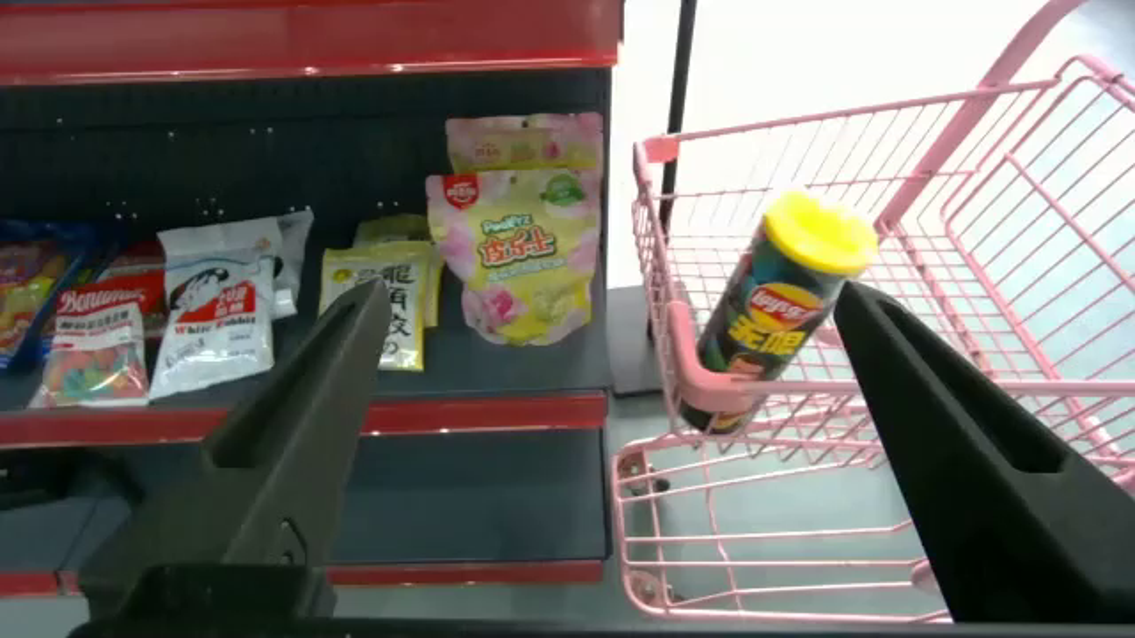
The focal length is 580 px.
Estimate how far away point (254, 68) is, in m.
0.327
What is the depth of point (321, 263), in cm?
76.4
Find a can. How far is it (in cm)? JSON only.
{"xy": [813, 247], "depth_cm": 33.2}
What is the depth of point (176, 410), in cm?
63.5
